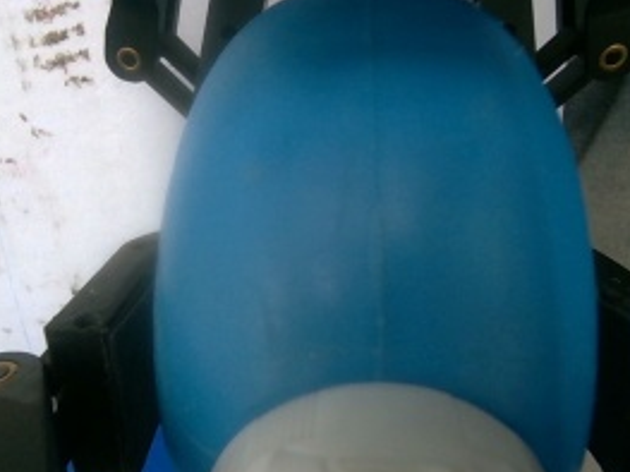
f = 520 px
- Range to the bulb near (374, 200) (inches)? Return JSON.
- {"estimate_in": 2.5}
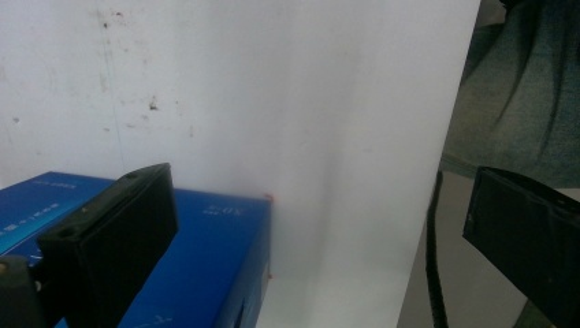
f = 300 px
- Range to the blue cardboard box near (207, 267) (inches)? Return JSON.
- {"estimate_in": 7.7}
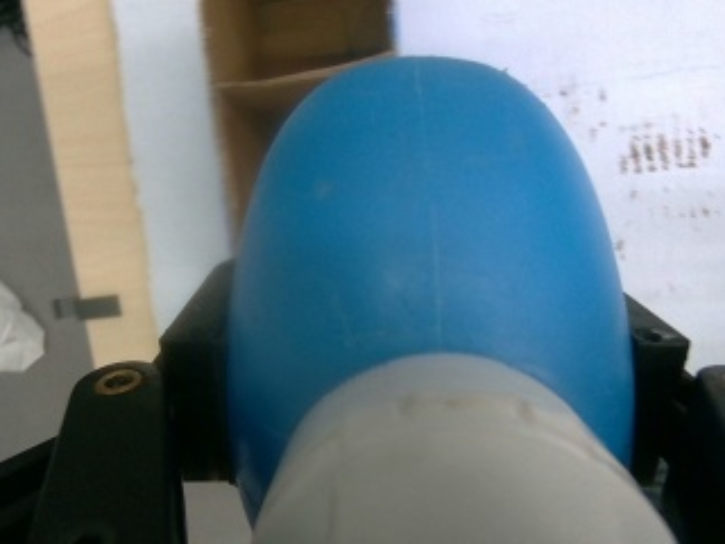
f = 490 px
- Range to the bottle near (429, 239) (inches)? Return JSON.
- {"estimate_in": 2.7}
